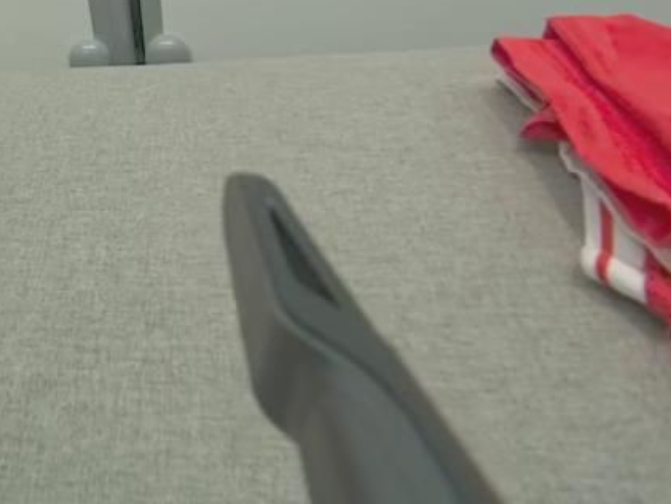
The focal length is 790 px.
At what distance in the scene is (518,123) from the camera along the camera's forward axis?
0.35 meters

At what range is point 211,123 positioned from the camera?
33.8 centimetres

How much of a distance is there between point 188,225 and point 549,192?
127 mm

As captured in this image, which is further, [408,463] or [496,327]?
[496,327]

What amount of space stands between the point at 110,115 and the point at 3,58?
0.38 metres

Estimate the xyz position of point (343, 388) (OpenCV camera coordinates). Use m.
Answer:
(0.000, 0.013, 0.081)

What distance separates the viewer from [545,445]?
223 millimetres

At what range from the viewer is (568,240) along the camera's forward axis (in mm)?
286

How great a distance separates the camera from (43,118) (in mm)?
335

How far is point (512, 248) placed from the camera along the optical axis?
0.921ft

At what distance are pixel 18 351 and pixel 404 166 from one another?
0.16 m

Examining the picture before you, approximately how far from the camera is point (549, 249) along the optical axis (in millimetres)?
281

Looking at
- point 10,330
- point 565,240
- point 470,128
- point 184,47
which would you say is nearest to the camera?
point 10,330

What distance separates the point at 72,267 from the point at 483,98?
0.659 ft

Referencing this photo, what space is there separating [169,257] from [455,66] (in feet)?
0.65

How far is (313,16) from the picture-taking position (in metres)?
0.67

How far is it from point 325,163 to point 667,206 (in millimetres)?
115

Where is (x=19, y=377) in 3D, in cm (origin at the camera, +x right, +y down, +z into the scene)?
(-9.0, 3.8, 21.7)

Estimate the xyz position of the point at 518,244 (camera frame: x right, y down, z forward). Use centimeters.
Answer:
(5.6, -0.4, 28.2)

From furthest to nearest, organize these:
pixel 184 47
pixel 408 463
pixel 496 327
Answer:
1. pixel 184 47
2. pixel 496 327
3. pixel 408 463

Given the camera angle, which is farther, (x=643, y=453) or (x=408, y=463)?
(x=643, y=453)

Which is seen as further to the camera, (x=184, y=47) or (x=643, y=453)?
(x=184, y=47)

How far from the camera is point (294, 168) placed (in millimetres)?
308
